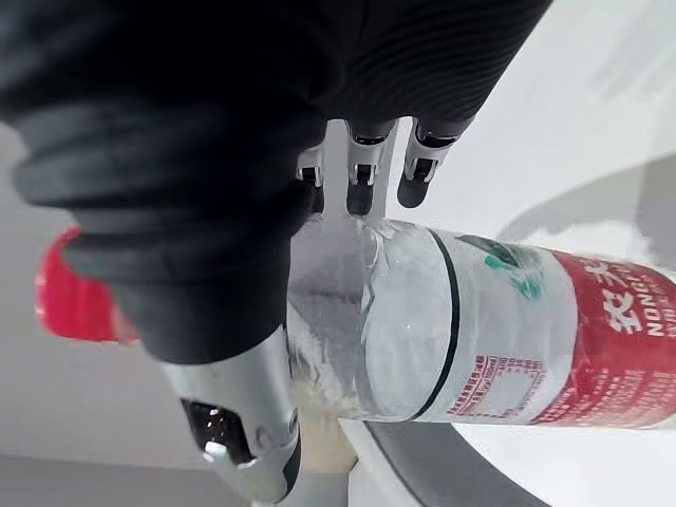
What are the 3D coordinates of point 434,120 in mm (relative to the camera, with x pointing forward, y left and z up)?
(91, -30, 41)

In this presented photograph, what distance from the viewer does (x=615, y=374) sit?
87mm

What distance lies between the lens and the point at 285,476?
6.9 cm

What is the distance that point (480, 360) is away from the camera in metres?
0.08

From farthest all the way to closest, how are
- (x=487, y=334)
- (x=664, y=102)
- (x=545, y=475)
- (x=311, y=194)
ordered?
1. (x=545, y=475)
2. (x=664, y=102)
3. (x=487, y=334)
4. (x=311, y=194)

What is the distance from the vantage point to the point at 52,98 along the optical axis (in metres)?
0.04

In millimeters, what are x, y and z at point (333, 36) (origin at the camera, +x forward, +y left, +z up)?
(48, -1, 35)

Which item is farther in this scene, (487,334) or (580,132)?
(580,132)

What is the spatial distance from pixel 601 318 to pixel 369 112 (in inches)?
3.39

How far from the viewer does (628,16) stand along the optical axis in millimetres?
141

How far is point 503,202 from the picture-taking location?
21.1cm

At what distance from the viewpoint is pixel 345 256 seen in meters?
0.08

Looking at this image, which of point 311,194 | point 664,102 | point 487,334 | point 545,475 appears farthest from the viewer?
point 545,475

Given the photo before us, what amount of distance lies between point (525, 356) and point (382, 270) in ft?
0.14

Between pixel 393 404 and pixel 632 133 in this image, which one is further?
pixel 632 133

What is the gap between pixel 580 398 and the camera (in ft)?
0.29

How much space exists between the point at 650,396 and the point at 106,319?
14.8 centimetres

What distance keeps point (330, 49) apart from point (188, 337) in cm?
5.0

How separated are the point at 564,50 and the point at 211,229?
235 mm

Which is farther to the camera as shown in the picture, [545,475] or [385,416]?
[545,475]

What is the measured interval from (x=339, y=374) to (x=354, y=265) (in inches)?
1.12

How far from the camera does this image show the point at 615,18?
14.8 centimetres

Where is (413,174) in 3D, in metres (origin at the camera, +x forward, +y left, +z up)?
(0.144, -0.039, 0.041)
